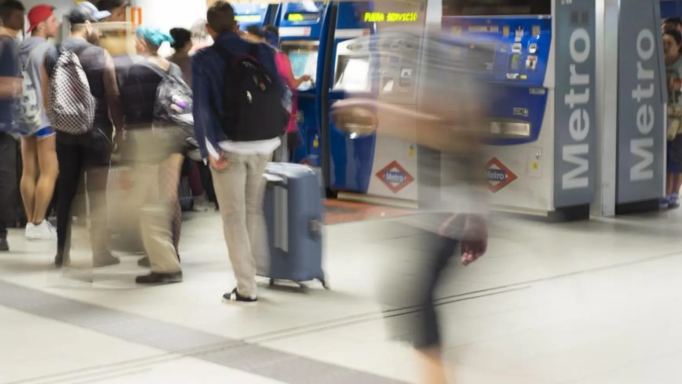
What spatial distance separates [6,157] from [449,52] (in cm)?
516

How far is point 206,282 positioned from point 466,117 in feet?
12.3

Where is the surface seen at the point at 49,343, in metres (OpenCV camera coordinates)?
(-1.51, 0.78, 5.77)

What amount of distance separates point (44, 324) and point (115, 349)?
29.6 inches

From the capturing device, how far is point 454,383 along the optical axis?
4.97 meters

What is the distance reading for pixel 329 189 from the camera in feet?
37.2

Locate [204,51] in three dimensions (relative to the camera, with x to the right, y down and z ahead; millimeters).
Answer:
(-770, -795, 6282)

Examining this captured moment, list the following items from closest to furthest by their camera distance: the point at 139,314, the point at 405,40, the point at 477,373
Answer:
the point at 405,40 < the point at 477,373 < the point at 139,314

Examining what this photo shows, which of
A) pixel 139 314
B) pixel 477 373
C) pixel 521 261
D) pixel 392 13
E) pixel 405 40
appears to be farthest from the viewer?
pixel 392 13

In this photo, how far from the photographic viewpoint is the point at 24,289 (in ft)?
23.3

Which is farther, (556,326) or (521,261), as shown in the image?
(521,261)

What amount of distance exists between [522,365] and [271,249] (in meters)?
2.20

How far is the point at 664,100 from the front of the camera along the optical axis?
33.6 feet

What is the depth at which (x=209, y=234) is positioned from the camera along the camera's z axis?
9287 millimetres

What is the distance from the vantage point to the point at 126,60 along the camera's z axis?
23.6 ft

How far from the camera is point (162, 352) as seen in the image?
5.56 meters

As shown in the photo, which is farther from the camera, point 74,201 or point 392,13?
point 392,13

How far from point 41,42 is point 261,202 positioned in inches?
127

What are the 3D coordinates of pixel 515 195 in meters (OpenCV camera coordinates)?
(1.53, 0.03, 9.75)

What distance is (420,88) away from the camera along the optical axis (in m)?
3.94

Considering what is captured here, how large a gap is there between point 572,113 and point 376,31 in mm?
2123

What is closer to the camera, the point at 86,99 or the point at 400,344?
the point at 400,344

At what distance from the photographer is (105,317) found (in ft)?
20.9
